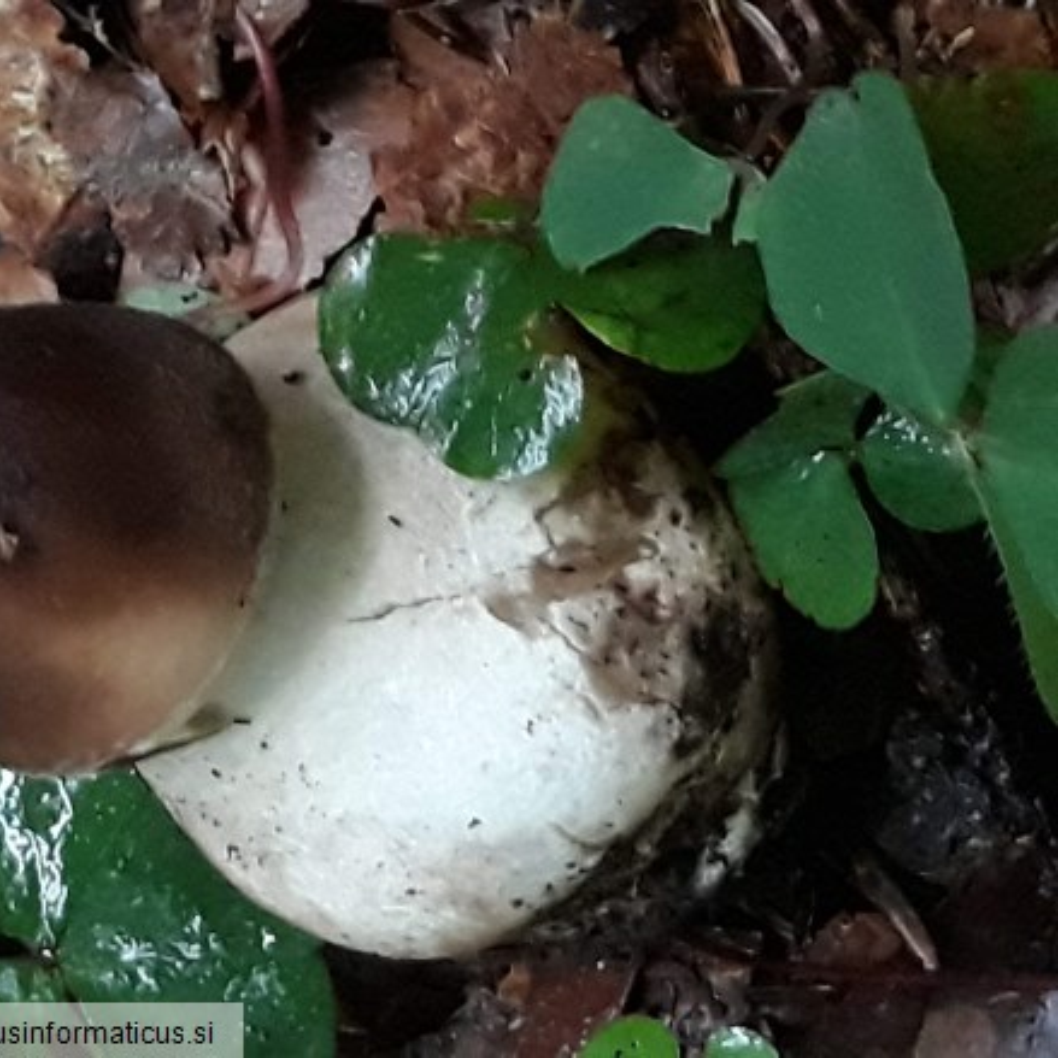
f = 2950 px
the thin stick at (273, 172) or the mushroom at (471, 678) nearer camera: the mushroom
the brown mushroom cap at (34, 524) or the brown dead leaf at (490, 121) farther away: the brown dead leaf
the spot at pixel (753, 480) distance to camera: 0.233 meters
the spot at pixel (904, 632) z-depth: 0.252 meters
closest to lens, the spot at pixel (415, 196) or the spot at pixel (519, 741): the spot at pixel (519, 741)
est. distance the brown mushroom cap at (34, 524) to the brown dead leaf at (490, 121): 0.066 meters
